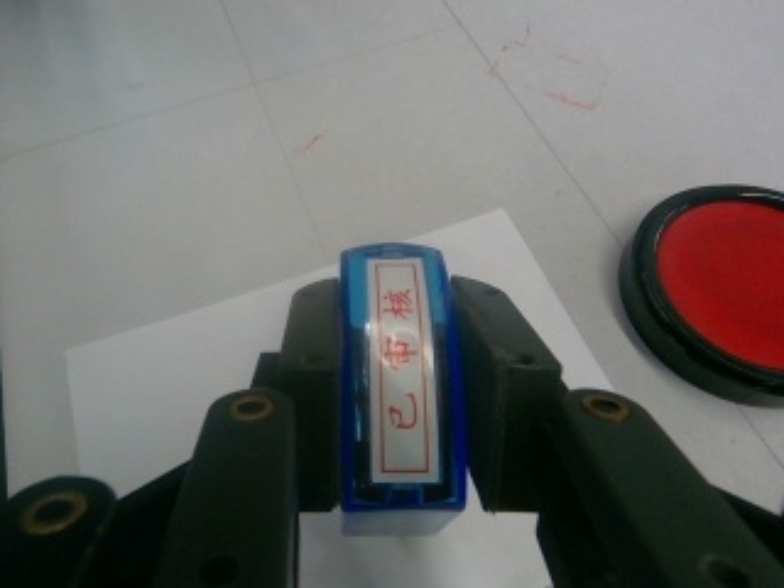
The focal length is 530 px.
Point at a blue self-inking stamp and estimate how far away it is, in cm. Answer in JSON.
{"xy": [403, 452], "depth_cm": 8.0}
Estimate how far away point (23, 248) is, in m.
0.185
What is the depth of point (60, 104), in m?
0.217
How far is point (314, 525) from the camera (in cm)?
13.9
